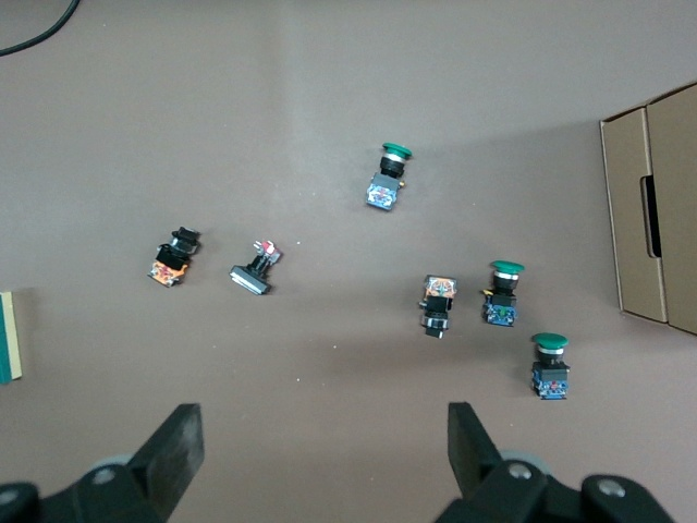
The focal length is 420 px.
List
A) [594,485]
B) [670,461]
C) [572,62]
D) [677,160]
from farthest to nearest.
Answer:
[670,461]
[572,62]
[677,160]
[594,485]

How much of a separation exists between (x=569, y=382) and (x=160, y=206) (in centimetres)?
58.5

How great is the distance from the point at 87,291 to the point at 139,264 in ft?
0.278

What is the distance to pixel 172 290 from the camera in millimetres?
564

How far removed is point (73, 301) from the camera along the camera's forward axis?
57.3cm

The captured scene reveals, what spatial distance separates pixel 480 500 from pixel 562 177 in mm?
521

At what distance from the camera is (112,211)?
1.836 ft

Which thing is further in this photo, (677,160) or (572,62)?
(572,62)

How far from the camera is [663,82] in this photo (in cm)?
51.0

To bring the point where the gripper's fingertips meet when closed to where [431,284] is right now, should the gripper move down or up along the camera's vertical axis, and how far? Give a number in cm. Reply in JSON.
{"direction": "up", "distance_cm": 3.3}

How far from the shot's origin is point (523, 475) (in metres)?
0.101

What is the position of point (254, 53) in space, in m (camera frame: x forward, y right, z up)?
(0.533, -0.124, 0.266)

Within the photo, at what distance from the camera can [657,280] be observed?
45.4 centimetres

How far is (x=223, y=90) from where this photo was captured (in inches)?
21.22

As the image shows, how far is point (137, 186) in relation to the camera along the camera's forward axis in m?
0.555

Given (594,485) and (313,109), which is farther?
(313,109)

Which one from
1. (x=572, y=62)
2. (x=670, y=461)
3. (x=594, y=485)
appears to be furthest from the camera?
(x=670, y=461)

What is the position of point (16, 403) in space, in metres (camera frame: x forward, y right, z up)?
(0.590, -0.472, -0.198)

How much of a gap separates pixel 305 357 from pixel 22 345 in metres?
0.399

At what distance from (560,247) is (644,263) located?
91 millimetres

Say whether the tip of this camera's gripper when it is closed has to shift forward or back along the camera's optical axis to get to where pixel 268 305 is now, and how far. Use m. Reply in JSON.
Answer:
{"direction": "forward", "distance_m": 0.395}

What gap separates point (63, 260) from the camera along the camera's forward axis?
22.39 inches

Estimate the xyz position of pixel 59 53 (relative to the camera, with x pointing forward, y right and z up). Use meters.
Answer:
(0.546, -0.382, 0.273)

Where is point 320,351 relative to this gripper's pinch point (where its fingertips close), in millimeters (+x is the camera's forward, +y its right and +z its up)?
(397, -30, -58)

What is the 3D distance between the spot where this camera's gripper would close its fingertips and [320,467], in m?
0.467

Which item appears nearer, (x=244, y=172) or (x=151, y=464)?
(x=151, y=464)

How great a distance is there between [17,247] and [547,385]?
2.368ft
